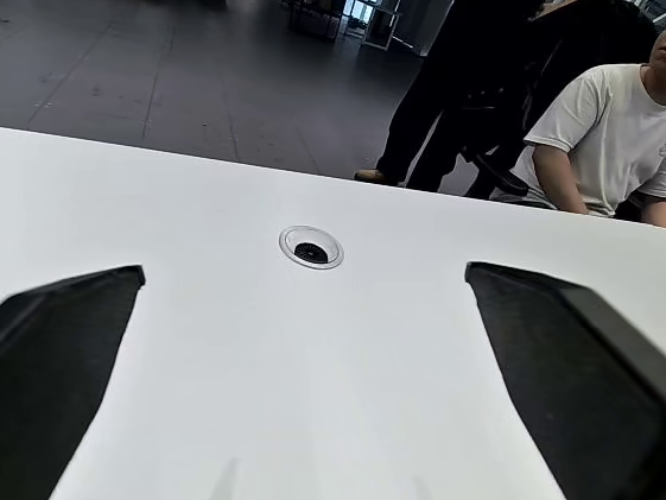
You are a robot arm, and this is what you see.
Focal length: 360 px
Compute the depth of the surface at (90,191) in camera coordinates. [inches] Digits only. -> 12.5
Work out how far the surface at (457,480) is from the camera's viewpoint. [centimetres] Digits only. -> 19.5
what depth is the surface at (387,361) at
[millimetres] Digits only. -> 253
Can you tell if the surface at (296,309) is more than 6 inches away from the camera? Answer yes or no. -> Yes
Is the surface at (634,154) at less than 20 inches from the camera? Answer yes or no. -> No
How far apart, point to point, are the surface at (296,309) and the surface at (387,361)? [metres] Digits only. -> 0.078
